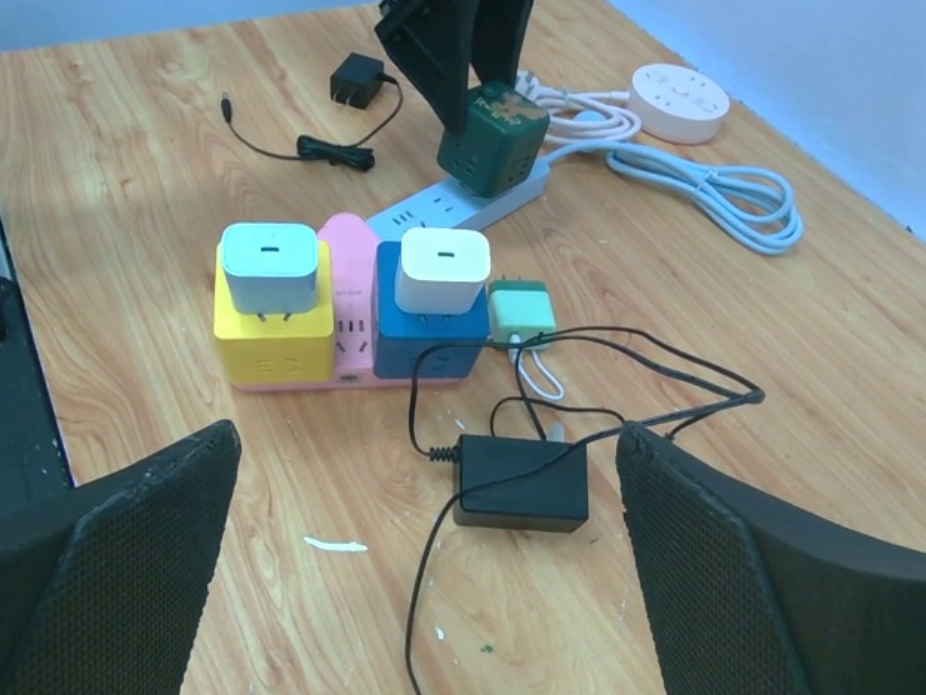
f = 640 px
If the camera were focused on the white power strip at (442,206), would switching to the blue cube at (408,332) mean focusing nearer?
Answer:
yes
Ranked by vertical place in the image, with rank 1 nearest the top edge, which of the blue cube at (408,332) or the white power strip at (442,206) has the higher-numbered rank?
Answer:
the blue cube
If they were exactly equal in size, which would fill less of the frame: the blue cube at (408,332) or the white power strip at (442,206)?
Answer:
the white power strip
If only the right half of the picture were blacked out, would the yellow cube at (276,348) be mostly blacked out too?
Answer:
no
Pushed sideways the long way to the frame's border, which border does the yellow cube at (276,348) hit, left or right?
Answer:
right
